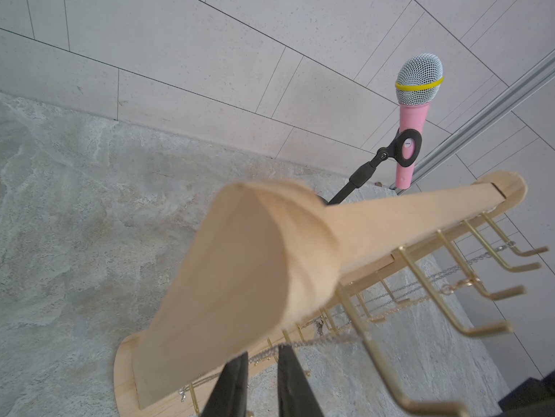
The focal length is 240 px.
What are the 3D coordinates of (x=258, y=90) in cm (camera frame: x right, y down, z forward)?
(-3.6, -19.7, 43.8)

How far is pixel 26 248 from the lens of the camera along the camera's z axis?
0.235 m

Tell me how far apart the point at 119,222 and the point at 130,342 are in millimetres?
137

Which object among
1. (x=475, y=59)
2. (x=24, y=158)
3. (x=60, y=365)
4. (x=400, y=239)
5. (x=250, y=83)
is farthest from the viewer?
(x=475, y=59)

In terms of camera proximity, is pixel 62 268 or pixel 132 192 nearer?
pixel 62 268

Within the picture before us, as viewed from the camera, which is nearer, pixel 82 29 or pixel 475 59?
pixel 82 29

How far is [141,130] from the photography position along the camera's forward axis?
15.38 inches

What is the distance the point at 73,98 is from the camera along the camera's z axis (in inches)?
14.20

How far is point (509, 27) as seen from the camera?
1.545ft

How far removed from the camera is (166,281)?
0.944ft

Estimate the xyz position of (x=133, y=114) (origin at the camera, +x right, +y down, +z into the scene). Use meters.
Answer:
(-0.245, -0.148, 0.402)

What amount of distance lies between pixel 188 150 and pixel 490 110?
703 mm

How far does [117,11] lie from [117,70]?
7.2cm

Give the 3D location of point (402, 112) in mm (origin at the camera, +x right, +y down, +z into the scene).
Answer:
(168, -120, 342)

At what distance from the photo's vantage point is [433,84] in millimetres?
302

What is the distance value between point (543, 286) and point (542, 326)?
0.075 metres

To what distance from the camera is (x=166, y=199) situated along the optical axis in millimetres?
349

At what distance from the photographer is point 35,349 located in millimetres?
200

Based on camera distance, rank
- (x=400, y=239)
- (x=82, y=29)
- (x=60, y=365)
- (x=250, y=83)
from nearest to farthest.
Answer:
(x=400, y=239), (x=60, y=365), (x=82, y=29), (x=250, y=83)

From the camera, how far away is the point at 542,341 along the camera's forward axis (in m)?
0.523

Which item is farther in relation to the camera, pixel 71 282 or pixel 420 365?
pixel 420 365

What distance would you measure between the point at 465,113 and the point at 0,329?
0.876 m

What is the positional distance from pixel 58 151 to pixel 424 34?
59.5 cm
